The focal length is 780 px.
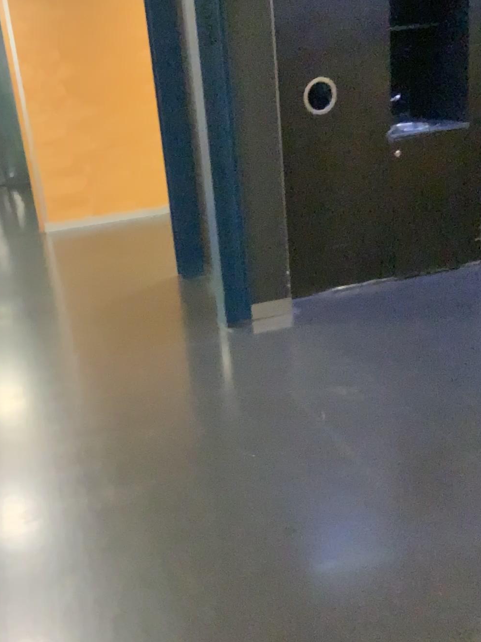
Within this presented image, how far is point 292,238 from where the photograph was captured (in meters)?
4.49

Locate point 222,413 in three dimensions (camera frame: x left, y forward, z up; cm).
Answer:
(7, 326, -39)

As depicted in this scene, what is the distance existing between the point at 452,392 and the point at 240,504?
112cm

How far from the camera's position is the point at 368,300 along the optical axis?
14.7ft

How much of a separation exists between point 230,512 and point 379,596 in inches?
24.6

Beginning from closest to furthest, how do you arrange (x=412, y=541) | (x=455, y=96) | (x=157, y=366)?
(x=412, y=541) < (x=157, y=366) < (x=455, y=96)

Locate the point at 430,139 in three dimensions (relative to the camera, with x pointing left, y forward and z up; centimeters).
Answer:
(-109, 464, 104)

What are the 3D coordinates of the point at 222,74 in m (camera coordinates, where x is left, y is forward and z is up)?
(0.09, 3.98, 1.23)

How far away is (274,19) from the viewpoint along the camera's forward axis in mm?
4032

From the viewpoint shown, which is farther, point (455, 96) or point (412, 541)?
point (455, 96)

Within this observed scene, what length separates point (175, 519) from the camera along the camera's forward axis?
2542 millimetres

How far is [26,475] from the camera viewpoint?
9.49 ft

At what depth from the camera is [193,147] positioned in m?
4.09

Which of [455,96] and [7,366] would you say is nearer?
[7,366]

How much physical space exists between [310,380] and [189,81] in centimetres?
163

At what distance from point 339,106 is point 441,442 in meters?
2.25

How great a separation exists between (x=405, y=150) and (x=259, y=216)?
3.34ft

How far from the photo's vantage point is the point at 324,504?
2.54 metres

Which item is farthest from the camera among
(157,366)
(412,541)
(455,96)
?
(455,96)

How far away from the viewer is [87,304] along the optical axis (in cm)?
486

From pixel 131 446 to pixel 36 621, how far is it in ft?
3.33

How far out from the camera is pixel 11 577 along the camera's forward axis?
2300 mm
